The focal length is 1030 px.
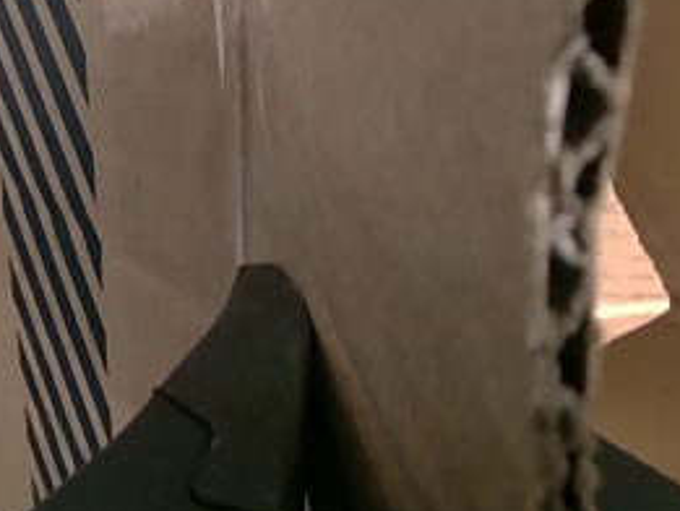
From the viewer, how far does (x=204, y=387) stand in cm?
7.6

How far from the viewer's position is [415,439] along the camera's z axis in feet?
0.237

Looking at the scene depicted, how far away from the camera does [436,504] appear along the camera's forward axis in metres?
0.069

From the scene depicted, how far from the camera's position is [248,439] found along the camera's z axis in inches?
2.68

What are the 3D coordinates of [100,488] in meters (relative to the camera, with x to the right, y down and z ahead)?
(-0.014, 0.014, 0.061)

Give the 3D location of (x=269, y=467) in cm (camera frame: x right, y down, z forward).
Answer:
(-0.4, 1.3, 6.5)

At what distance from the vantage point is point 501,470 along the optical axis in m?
0.061

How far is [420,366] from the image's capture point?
0.072 meters

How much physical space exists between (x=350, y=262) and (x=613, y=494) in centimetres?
2.8

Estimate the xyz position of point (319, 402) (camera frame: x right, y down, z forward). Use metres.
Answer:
(-0.002, 0.012, 0.089)

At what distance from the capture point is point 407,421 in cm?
7.4

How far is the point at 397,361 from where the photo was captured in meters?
0.075

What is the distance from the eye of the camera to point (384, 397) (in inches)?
3.10
